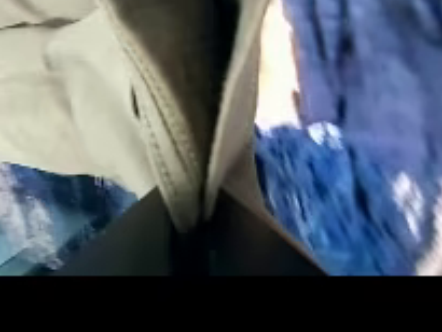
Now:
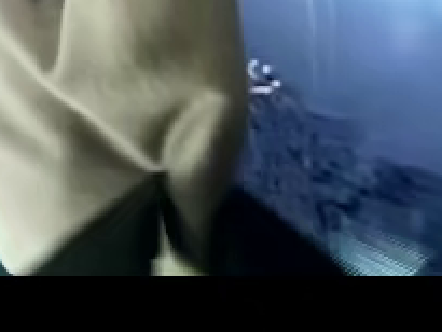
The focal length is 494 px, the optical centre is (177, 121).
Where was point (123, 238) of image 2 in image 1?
on the gripper
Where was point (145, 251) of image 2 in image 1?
on the gripper
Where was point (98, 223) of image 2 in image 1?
on the gripper
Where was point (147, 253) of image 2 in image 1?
on the gripper
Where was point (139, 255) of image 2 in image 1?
on the gripper
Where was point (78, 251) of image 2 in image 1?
on the gripper
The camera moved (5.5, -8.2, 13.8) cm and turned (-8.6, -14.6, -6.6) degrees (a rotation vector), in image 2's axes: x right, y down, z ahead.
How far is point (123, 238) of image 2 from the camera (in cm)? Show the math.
Same point in image 1: it moves with the camera, so can't triangulate
Depth by eye ≈ 11.5 cm
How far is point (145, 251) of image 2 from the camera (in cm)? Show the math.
Same point in image 1: it moves with the camera, so can't triangulate
Depth by eye ≈ 13.3 cm
